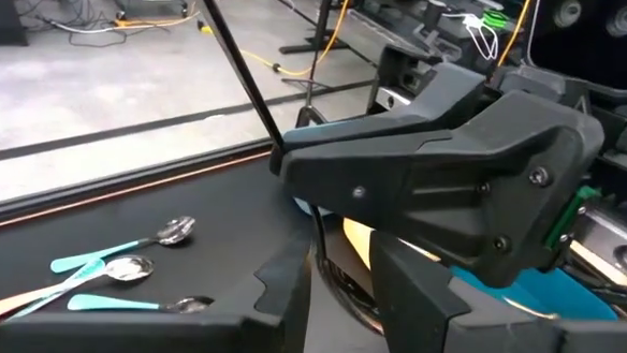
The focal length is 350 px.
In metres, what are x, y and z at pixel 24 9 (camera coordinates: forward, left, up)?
(2.257, 1.911, 1.106)

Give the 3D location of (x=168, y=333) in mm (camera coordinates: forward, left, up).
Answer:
(34, 15, -16)

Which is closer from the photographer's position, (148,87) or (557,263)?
(557,263)

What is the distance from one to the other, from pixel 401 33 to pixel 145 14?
7.814 ft

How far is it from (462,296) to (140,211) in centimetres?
50.6

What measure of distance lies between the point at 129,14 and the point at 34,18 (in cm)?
62.4

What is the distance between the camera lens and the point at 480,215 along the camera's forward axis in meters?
0.116

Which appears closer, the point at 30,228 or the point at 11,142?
the point at 30,228

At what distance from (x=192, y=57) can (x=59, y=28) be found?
0.931 metres

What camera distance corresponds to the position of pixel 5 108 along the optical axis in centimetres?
171.3

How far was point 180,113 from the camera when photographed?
1.981 m

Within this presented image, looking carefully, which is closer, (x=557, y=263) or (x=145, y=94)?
(x=557, y=263)

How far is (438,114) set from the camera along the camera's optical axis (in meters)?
0.122

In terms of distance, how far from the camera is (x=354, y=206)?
10.6 cm

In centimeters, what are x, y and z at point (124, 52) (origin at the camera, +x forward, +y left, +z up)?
(235.4, 129.9, 85.3)

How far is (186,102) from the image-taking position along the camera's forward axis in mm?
2071

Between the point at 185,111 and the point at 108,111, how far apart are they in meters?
0.396

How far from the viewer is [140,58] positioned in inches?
92.08

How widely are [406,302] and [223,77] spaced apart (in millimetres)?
2488

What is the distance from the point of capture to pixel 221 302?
2.46 inches

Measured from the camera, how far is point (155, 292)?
16.17 inches

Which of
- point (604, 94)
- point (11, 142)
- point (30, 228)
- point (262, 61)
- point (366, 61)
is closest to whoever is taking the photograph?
point (604, 94)

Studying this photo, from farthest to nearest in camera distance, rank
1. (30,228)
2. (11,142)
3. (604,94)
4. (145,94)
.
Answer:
(145,94), (11,142), (30,228), (604,94)
